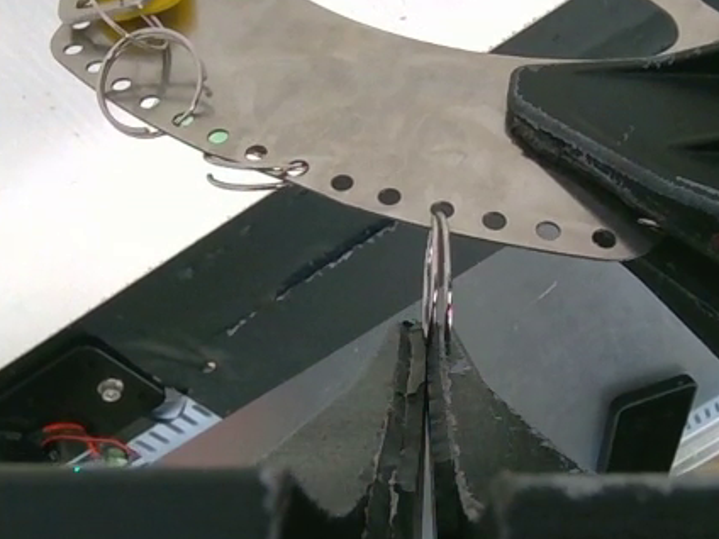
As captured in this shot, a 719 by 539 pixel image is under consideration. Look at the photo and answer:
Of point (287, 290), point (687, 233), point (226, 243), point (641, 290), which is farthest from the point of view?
point (641, 290)

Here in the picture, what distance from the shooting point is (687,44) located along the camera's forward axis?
0.161m

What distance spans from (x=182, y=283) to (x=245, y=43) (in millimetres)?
265

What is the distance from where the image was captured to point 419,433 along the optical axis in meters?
0.090

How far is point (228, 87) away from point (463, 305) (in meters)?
0.349

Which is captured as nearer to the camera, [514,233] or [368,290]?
[514,233]

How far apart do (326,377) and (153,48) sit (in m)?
0.354

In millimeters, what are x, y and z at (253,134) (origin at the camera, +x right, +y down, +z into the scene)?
(-21, -27, 148)

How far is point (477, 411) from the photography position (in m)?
0.093

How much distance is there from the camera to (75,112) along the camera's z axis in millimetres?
334

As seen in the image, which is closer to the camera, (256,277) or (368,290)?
(256,277)

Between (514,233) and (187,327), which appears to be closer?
(514,233)

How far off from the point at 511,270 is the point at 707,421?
1.016 ft

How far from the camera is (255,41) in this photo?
0.537 ft

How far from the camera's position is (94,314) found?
0.411 metres

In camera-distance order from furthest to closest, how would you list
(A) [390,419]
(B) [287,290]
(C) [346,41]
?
(B) [287,290] > (C) [346,41] > (A) [390,419]

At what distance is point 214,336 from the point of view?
0.444m

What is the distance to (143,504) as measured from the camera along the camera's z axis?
0.034 meters

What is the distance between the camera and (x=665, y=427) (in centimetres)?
62.8

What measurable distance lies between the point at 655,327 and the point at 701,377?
0.101 meters

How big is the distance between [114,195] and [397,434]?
0.309 meters

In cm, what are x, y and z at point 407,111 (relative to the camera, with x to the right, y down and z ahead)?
(1.0, -3.2, 14.8)

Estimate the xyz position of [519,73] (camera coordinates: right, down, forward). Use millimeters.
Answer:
(32, -39, 142)
